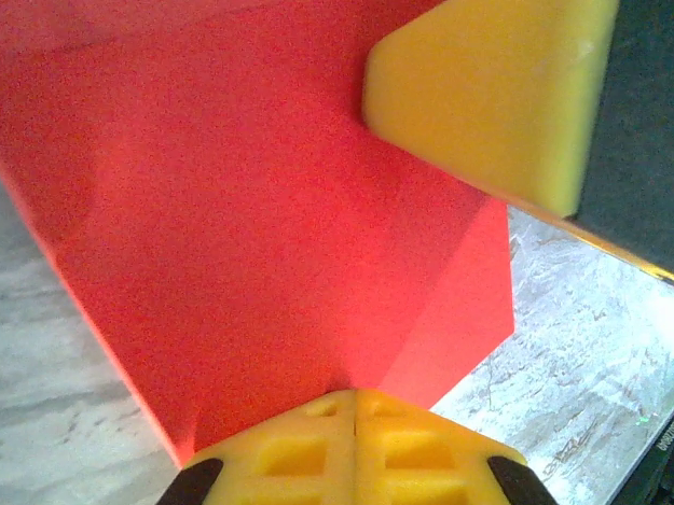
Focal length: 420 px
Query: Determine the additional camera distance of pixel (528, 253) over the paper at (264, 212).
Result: Approximately 5.8 cm.
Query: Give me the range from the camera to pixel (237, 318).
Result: That's 7.2 cm.
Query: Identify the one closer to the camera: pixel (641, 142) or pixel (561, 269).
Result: It looks like pixel (641, 142) is nearer.
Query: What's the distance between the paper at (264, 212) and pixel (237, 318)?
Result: About 1.8 cm, straight-line.
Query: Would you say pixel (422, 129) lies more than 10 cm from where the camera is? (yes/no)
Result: No
